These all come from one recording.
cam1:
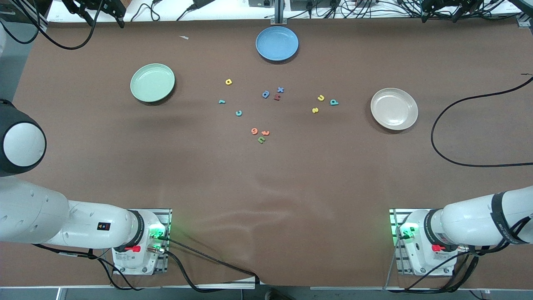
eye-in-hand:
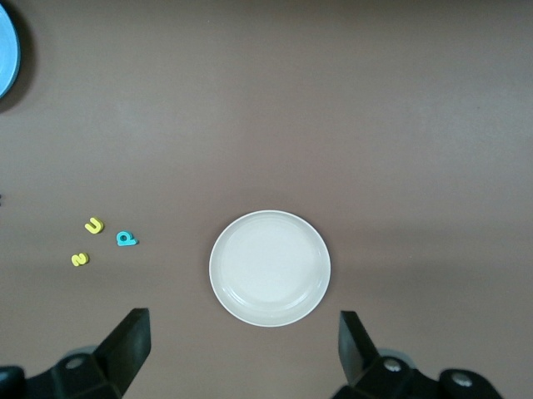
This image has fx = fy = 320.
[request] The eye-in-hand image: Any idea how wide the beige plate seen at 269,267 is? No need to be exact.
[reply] About 20 cm.
